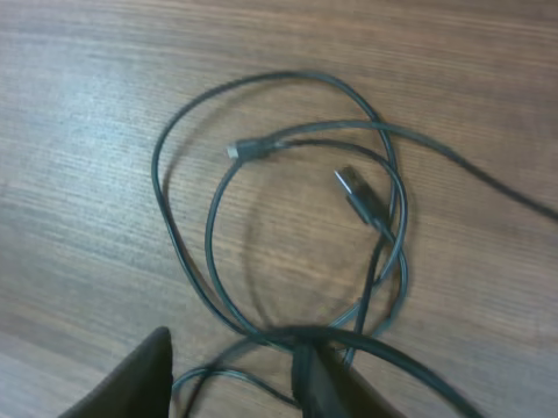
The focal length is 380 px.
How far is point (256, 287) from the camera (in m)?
0.198
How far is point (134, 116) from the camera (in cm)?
22.2
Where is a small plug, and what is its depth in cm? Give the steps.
Pixel: (364, 201)
Edges: (343, 168), (383, 228)
Apparent size = sqrt((383 - 343)^2 + (228 - 168)^2) = 72 px
Physical size: about 3.6 cm
Distance from the camera = focal length * physical size / apparent size = 380 * 3.6 / 72 = 19.0 cm
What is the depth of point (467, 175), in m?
0.179
